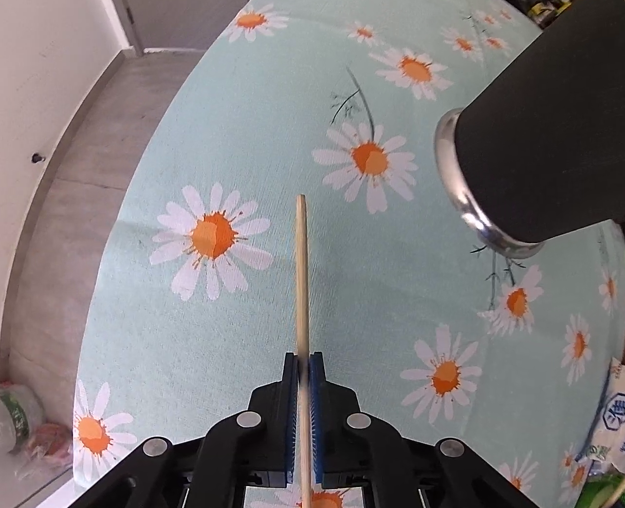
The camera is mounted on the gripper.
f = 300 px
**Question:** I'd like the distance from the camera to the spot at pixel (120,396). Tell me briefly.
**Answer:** Estimated at 119 mm.

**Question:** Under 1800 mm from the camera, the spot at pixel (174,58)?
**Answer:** yep

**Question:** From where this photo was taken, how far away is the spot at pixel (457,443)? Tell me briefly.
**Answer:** Looks like 61 mm.

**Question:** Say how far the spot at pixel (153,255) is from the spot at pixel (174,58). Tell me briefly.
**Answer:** Roughly 1563 mm.

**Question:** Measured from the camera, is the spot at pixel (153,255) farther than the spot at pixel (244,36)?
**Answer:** nope

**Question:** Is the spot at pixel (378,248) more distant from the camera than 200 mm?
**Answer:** nope

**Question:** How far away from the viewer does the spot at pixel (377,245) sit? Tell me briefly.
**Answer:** The spot at pixel (377,245) sits about 157 mm away.

